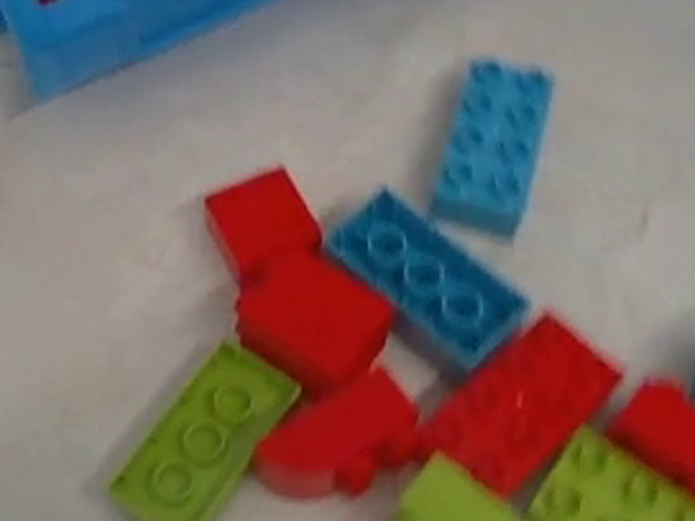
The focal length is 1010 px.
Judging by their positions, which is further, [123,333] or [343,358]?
[123,333]

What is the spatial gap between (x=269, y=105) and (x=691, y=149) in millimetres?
158

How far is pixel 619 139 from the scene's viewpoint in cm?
39.8

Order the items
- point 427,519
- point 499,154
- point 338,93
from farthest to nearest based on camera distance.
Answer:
point 338,93, point 499,154, point 427,519

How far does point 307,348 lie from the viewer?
12.31 inches

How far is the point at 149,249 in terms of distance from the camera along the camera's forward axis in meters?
0.36

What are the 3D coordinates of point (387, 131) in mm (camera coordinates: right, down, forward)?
(14, -50, 393)

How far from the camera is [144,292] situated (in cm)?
35.2

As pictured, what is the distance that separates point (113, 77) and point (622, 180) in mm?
198

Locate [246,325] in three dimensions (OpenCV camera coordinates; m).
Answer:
(-0.033, 0.021, 0.321)

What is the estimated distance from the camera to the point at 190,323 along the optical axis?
1.142 ft

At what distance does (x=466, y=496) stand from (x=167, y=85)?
200 mm

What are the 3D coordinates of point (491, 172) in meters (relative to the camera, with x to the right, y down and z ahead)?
(0.049, -0.031, 0.364)

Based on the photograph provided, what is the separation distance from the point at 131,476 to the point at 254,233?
91 millimetres

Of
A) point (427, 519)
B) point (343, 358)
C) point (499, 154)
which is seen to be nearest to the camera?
point (427, 519)

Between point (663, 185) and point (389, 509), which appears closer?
point (389, 509)

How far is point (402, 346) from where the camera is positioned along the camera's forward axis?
0.35m

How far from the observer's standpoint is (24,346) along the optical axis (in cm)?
33.9

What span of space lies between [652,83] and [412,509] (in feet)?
0.69

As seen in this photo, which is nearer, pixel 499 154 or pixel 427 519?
pixel 427 519

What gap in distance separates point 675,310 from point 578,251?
37 millimetres

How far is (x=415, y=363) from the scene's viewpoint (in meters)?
0.35

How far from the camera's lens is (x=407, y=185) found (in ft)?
1.25
